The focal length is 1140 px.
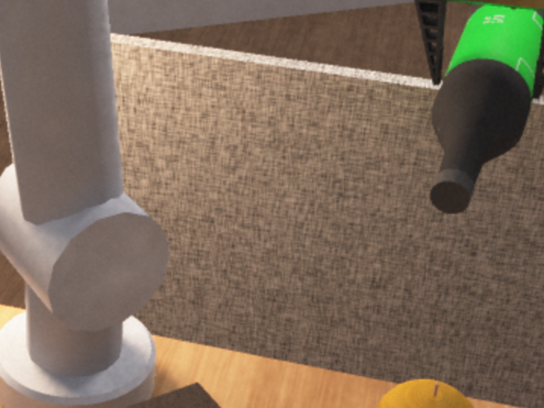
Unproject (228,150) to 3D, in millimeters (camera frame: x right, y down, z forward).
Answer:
(-46, -55, 1182)

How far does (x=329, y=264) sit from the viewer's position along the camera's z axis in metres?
1.23

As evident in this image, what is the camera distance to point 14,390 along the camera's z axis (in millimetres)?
805

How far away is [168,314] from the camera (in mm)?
1302

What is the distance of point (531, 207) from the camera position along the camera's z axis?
115.8 cm

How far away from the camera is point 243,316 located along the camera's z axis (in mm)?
1285

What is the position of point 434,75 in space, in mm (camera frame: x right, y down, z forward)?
(137, -110, 991)

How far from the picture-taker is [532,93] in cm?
97.4

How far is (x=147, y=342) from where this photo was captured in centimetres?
86.0

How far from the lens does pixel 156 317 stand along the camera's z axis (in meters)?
1.31

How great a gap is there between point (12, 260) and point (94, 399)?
115 mm

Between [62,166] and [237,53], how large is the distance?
45.1cm

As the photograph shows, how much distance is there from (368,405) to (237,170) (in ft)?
1.25
